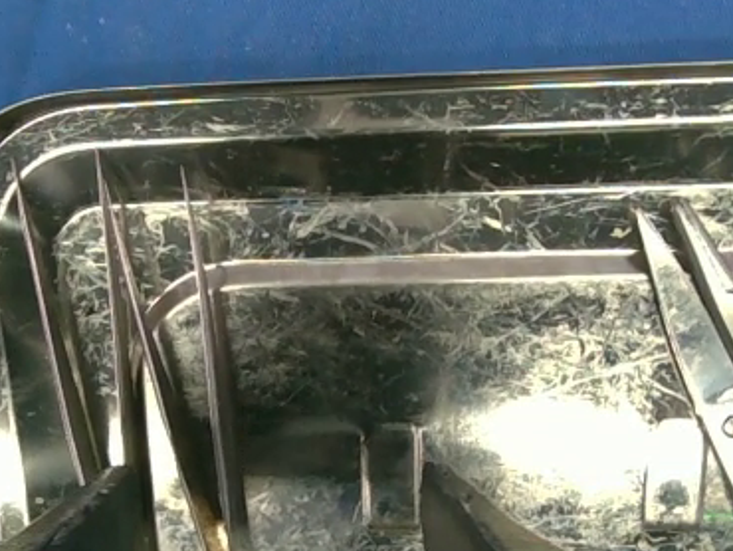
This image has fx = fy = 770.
Operator: What's the range from the camera to the point at (x=115, y=46)?
A. 0.099 m
B. 0.151 m
Robot: B
Operator: distance from camera to the point at (x=373, y=222)?
A. 0.309 m
B. 0.157 m
C. 0.040 m
D. 0.079 m
Robot: B
Operator: Has the point at (x=409, y=510) got more than 0.4 m of space between it and the camera?
A. No
B. Yes
Robot: A
Operator: depth from camera for the point at (x=36, y=143)
A. 0.105 m
B. 0.151 m
Robot: B
Operator: Camera distance of the point at (x=169, y=278)?
A. 0.267 m
B. 0.448 m
C. 0.159 m
Robot: C
